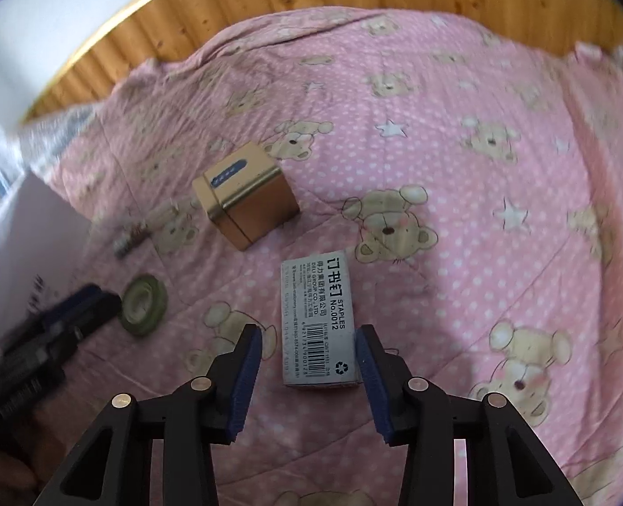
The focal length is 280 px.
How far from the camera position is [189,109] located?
33.2 centimetres

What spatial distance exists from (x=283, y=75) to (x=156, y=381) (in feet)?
1.204

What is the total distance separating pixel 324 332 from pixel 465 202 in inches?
5.07

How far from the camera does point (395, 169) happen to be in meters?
0.189

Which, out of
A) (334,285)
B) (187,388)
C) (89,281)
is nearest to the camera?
(187,388)

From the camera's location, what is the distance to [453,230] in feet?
0.509

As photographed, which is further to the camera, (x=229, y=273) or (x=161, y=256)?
(x=161, y=256)

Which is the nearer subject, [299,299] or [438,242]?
[299,299]

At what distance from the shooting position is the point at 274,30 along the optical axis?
0.352 m

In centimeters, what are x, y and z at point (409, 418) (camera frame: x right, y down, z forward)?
(2.8, 4.6, 6.4)

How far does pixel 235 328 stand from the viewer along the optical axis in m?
0.160

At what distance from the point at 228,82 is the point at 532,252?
0.414 m

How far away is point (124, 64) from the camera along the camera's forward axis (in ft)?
1.374

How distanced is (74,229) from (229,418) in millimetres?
333

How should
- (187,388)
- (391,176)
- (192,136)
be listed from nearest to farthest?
(187,388) < (391,176) < (192,136)

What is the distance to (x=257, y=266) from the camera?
17.8cm

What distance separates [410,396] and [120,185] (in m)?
0.375

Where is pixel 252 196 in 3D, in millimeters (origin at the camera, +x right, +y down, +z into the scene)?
(-35, -34, 157)

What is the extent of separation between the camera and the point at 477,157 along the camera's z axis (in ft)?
0.586

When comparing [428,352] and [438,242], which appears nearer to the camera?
[428,352]

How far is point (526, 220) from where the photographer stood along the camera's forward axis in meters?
0.144

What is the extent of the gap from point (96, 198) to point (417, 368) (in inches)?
16.84

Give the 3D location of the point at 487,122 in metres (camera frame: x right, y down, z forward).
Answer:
(0.163, -0.121, 0.195)
